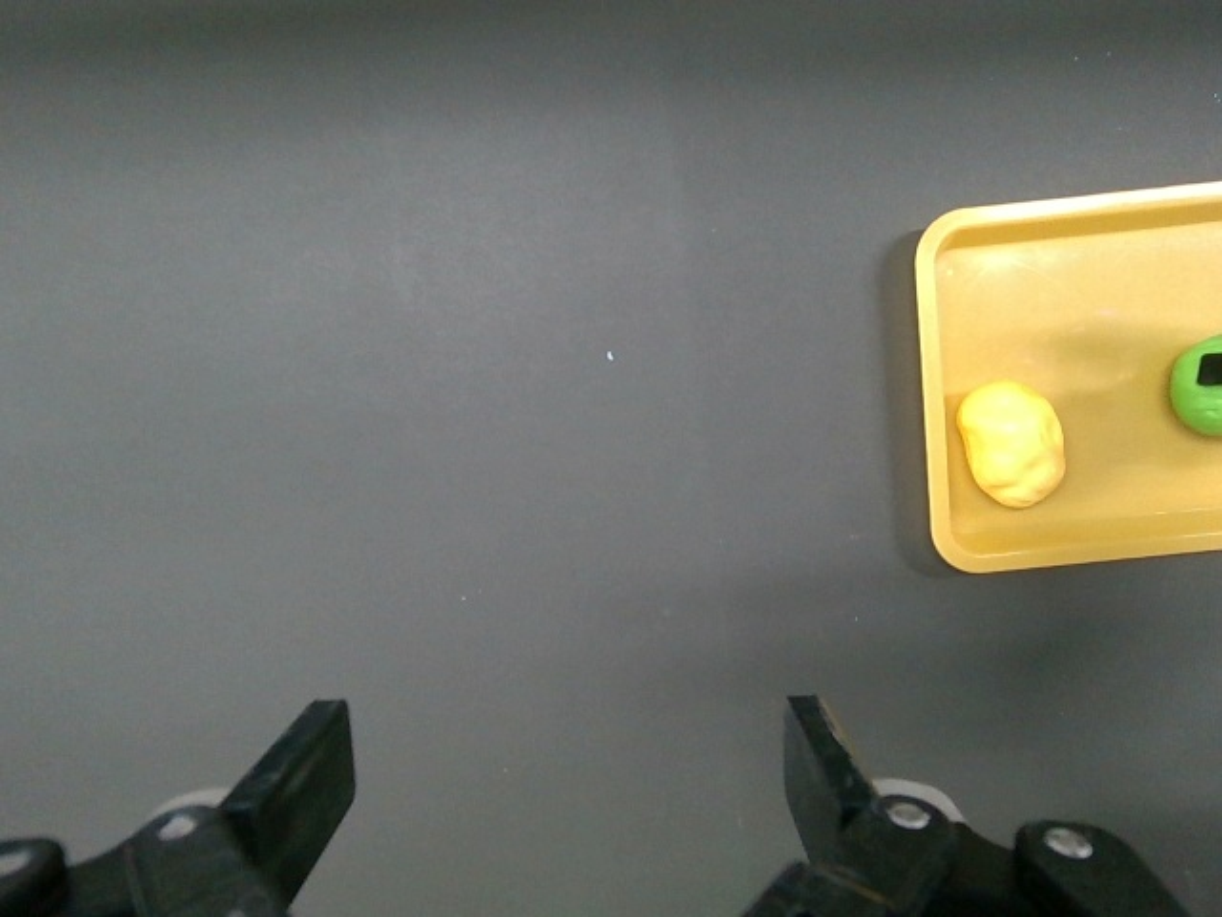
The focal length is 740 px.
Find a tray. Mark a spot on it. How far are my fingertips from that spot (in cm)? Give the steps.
Where the fingertips would meet: at (570, 746), depth: about 16.4 cm
Tray: at (1075, 297), depth: about 54.7 cm
Forward = object depth - fingertip depth = 54.7 - 16.4 = 38.3 cm
Right of the fingertips: about 35.2 cm
Down from the fingertips: about -18.9 cm
Straight-line distance = sqrt(forward^2 + right^2 + down^2) = sqrt(38.3^2 + 35.2^2 + (-18.9)^2) = 55.3 cm
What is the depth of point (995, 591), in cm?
57.4
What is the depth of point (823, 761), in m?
0.12
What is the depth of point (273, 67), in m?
0.54
